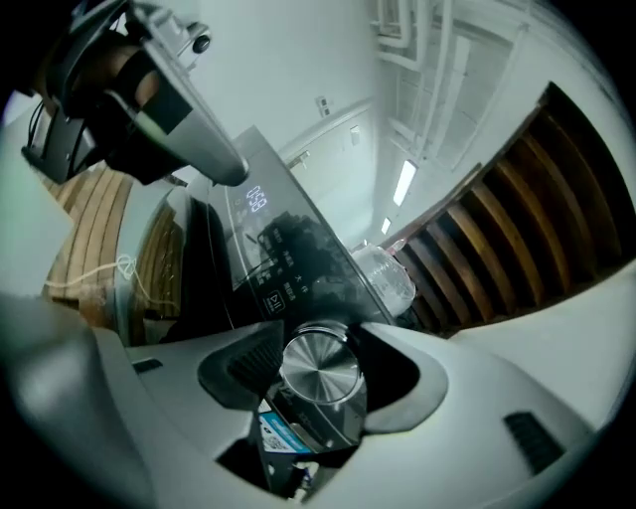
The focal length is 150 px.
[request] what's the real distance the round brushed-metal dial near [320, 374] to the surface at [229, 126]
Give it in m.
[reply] About 1.517 metres
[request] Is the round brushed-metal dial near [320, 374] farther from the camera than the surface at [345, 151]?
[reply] No
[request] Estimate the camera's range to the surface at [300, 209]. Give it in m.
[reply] About 0.144 metres
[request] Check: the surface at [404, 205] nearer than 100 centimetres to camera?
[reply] No
